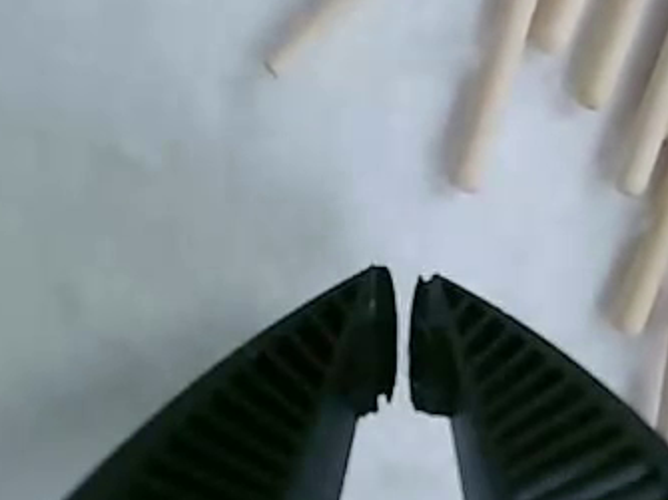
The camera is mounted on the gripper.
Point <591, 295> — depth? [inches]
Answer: Around 6.5 inches.
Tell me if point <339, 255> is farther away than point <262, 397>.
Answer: Yes.
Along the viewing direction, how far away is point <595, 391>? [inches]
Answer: Around 4.1 inches.
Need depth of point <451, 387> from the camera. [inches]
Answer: Around 4.5 inches.
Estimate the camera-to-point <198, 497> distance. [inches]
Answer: Around 3.7 inches.
